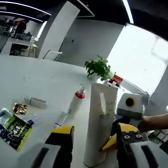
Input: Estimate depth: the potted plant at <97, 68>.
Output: 42.0 inches
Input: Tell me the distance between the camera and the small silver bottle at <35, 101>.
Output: 13.3 inches
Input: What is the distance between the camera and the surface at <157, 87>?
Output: 66.8 inches
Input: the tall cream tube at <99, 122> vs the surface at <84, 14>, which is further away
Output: The surface at <84, 14>
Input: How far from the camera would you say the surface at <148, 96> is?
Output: 7.1 inches
